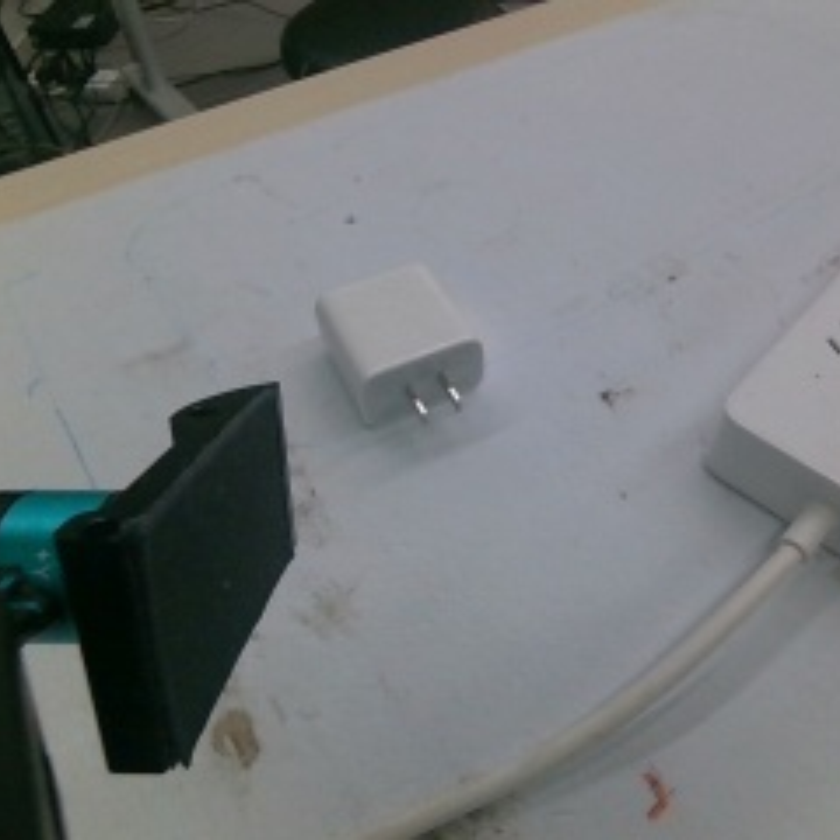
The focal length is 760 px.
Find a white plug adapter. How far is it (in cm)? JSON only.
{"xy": [404, 341], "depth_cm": 26.6}
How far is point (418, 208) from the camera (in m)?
0.361
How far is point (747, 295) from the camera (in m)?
0.322
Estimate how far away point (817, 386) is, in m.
0.249
